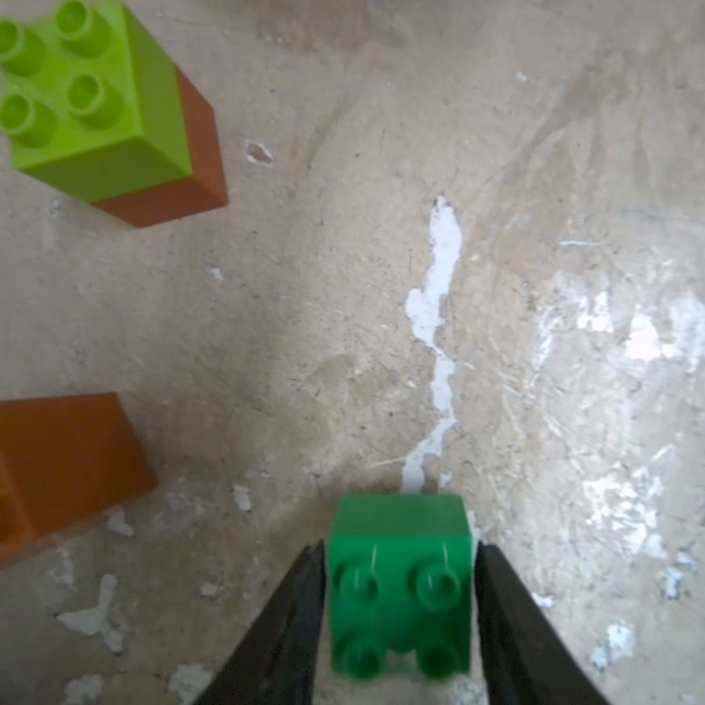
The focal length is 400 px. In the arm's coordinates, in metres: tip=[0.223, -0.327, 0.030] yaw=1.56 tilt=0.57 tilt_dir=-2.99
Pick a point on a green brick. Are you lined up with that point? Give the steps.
Green brick: pixel (400, 586)
Going straight down, the gripper lands at: (405, 569)
Gap right in the image ≈ 0.000 m
Gap up in the image ≈ 0.001 m
Image right, in the arm's axes = (cos(yaw), sin(yaw)) = (cos(1.56), sin(1.56)) = (0.011, 1.000)
Image up, in the arm's axes = (-sin(yaw), cos(yaw)) = (-1.000, 0.011)
Move = gap right × image right + gap up × image up = 0.000 × (0.011, 1.000) + 0.001 × (-1.000, 0.011) = (-0.001, 0.000) m
Target = tip + move = (0.223, -0.327) + (-0.001, 0.000) = (0.222, -0.327) m
Length of the move = √((-0.001)² + 0.000²) = 0.001 m
Lined up (within 0.02 m)? 0.001 < 0.02, so yes
